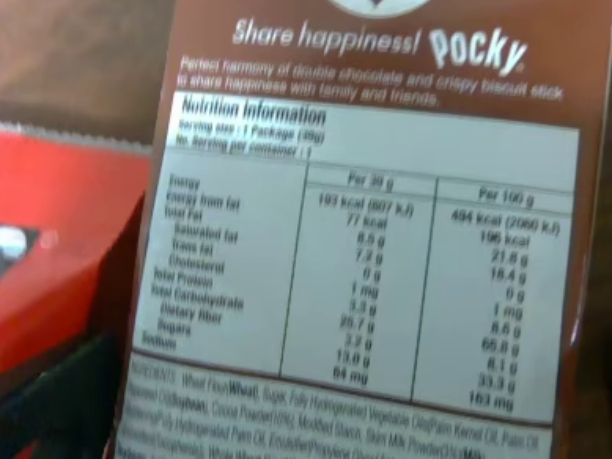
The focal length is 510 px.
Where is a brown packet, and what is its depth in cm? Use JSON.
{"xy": [364, 247], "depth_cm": 7.6}
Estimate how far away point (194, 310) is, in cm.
8.0
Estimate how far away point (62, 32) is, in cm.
13.0
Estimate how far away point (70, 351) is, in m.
0.082
